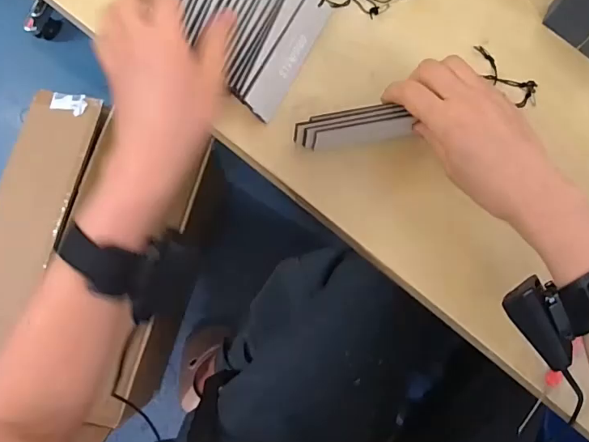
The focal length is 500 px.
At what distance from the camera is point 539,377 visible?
378 millimetres

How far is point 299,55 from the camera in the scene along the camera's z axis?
40.2cm

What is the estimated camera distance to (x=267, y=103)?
0.393 metres

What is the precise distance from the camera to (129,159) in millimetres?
295

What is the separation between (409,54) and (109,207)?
289 millimetres

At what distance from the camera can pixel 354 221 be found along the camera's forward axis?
15.25 inches

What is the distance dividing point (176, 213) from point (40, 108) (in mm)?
334

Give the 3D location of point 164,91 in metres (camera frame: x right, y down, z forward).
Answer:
(-0.080, -0.079, 0.293)

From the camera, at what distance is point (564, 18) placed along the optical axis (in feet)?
1.400

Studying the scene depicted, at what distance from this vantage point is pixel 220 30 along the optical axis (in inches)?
12.45

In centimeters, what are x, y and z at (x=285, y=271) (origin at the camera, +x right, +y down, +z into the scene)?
(-1.1, 7.0, 69.2)

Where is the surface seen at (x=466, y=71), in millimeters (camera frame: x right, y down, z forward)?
(131, -106, 344)

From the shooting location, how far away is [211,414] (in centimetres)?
53.1

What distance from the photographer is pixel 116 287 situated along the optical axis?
0.990 ft
